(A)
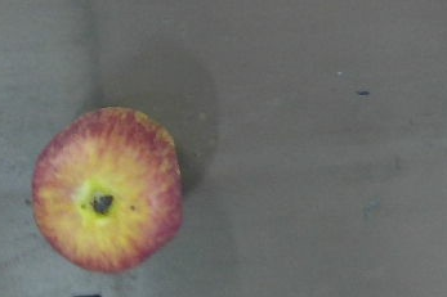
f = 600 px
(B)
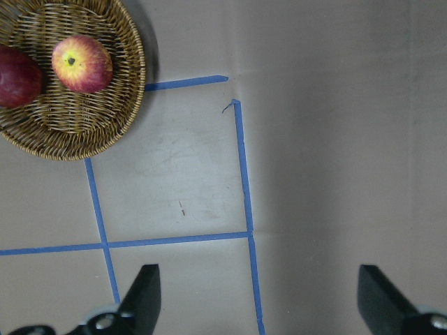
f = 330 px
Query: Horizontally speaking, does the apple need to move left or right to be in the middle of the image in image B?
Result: right
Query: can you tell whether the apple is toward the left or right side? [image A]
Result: left
